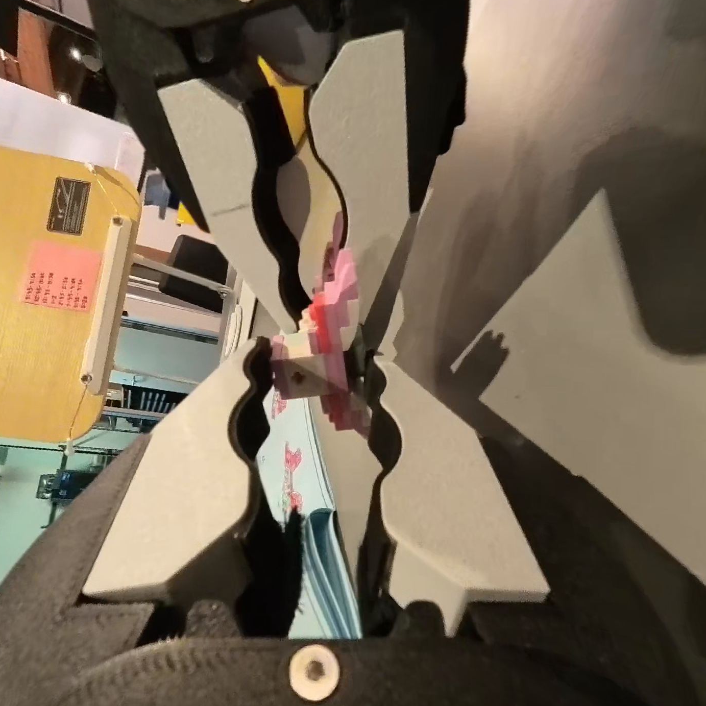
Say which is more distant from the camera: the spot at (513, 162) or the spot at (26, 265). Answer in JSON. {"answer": "spot at (26, 265)"}
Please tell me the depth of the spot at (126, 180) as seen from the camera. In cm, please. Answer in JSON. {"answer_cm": 51.4}
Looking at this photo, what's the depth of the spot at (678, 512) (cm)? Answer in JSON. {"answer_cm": 9.2}
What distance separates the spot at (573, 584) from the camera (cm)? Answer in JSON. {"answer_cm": 6.4}
